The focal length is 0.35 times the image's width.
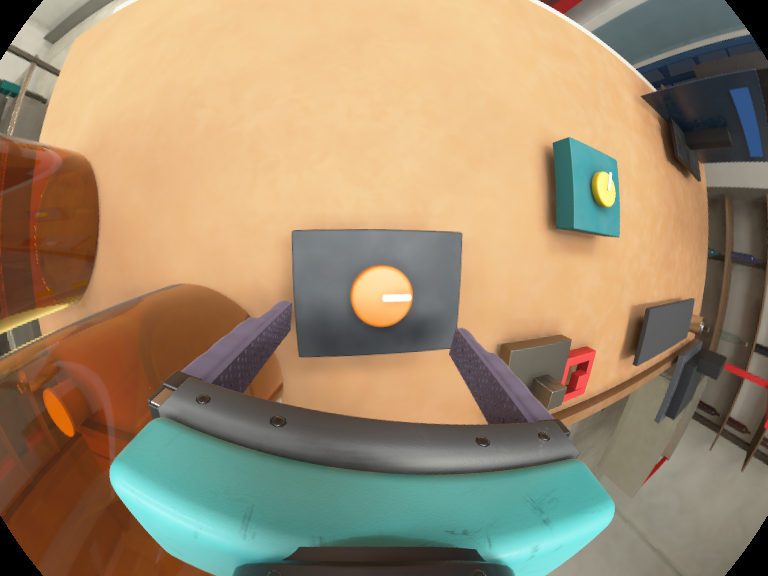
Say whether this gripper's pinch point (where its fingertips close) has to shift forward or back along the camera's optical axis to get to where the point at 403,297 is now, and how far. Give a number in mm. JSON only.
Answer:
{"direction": "forward", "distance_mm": 29}

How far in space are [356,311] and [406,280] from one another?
2.04 inches

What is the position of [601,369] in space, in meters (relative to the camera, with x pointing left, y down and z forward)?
(-0.508, 0.190, 0.464)

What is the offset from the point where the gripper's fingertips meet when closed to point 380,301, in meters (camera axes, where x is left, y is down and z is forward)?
(-0.005, -0.021, 0.030)

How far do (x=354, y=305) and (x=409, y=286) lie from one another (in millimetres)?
51

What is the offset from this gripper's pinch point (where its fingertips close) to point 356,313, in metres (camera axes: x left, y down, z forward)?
(0.016, -0.010, 0.030)

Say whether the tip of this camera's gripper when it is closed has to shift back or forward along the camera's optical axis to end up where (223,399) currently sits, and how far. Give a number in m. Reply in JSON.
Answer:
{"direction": "back", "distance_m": 0.141}

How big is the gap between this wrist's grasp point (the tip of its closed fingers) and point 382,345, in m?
0.056

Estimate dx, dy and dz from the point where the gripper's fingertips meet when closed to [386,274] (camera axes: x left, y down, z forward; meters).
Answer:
(-0.011, -0.044, 0.027)

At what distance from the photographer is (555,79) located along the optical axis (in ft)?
1.055

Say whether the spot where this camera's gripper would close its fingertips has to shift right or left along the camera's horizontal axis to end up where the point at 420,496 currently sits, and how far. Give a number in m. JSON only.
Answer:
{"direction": "right", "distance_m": 0.016}

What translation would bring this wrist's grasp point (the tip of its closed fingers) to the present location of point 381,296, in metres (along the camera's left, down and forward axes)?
(-0.006, -0.025, 0.030)

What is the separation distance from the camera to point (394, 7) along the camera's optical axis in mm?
258

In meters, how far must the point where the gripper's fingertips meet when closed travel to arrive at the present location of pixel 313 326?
0.067

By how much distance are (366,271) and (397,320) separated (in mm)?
53

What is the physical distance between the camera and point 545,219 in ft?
1.191

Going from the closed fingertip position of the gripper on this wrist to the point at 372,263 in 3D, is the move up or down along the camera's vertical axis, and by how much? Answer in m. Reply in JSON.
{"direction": "up", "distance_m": 0.055}

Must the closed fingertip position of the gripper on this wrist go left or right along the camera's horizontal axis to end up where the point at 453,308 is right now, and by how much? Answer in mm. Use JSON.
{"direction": "right", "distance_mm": 78}

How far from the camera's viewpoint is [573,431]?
173.0cm

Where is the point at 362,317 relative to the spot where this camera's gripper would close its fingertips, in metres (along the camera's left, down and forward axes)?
(0.010, -0.007, 0.031)
